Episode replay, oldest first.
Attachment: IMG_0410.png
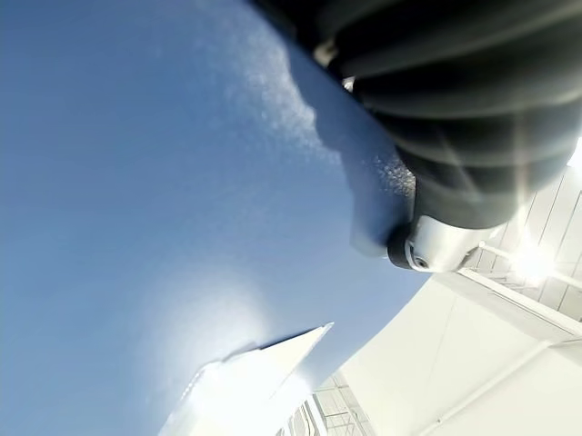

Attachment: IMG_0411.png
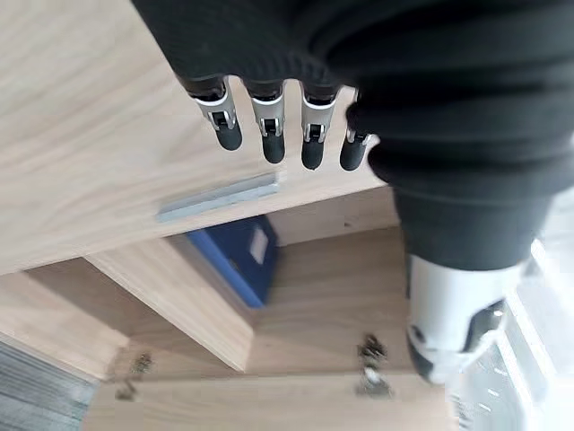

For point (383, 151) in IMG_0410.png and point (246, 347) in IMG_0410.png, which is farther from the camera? point (246, 347) in IMG_0410.png
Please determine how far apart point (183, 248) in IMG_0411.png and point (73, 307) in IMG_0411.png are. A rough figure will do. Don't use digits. three hundred ninety-nine millimetres
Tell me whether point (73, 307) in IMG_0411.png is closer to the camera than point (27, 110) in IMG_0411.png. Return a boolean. false
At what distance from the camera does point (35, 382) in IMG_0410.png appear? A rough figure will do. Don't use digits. seventy-three millimetres
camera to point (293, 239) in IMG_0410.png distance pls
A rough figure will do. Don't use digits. ninety-one millimetres
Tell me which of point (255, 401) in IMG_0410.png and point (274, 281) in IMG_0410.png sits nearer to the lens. point (274, 281) in IMG_0410.png
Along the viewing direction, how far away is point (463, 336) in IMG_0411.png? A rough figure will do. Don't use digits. seventy-five millimetres
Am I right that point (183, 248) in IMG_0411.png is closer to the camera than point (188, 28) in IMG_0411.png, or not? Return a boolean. false
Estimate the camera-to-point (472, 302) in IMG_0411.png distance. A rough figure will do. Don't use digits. sixty-nine millimetres
